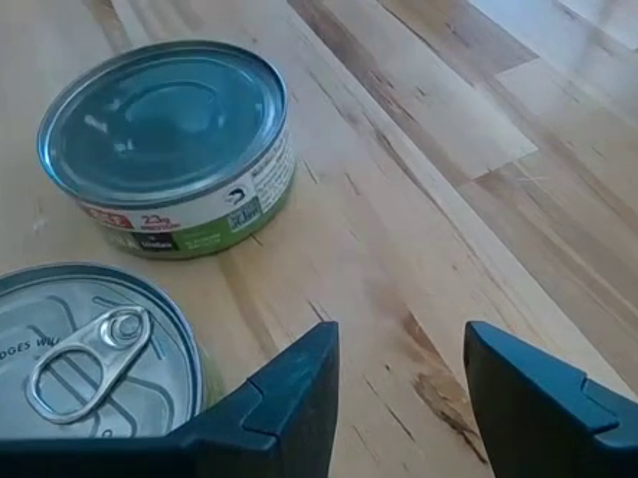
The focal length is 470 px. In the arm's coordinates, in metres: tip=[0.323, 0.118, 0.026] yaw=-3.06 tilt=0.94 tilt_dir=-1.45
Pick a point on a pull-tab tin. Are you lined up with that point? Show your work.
Pull-tab tin: pixel (114, 339)
Spot straight below the gripper: (408, 393)
Gap right in the picture: about -0.076 m
Gap up in the picture: about 0.005 m
Picture right, in the arm's axes = (cos(yaw), sin(yaw)) = (cos(-3.06), sin(-3.06)) = (-0.997, -0.082)
Picture up, in the arm's axes = (-sin(yaw), cos(yaw)) = (0.082, -0.997)
Move = gap right * picture right + gap up * picture up = -0.076 * (-0.997, -0.082) + 0.005 * (0.082, -0.997) = (0.076, 0.001) m
Target = tip + move = (0.323, 0.118) + (0.076, 0.001) = (0.399, 0.119) m
Distance to move = sqrt(0.076^2 + 0.001^2) = 0.076 m
Lined up (within 0.02 m)? 0.076 >= 0.02, so no
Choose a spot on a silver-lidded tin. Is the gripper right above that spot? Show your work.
Silver-lidded tin: pixel (164, 150)
Spot straight below the gripper: (408, 393)
Gap right in the picture: about -0.078 m
Gap up in the picture: about 0.072 m
Picture right, in the arm's axes = (cos(yaw), sin(yaw)) = (cos(-3.06), sin(-3.06)) = (-0.997, -0.082)
Picture up, in the arm's axes = (-sin(yaw), cos(yaw)) = (0.082, -0.997)
Move = gap right * picture right + gap up * picture up = -0.078 * (-0.997, -0.082) + 0.072 * (0.082, -0.997) = (0.084, -0.065) m
Target = tip + move = (0.323, 0.118) + (0.084, -0.065) = (0.407, 0.053) m
Distance to move = sqrt(0.084^2 + (-0.065)^2) = 0.106 m
Lined up (within 0.02 m)? 0.106 >= 0.02, so no
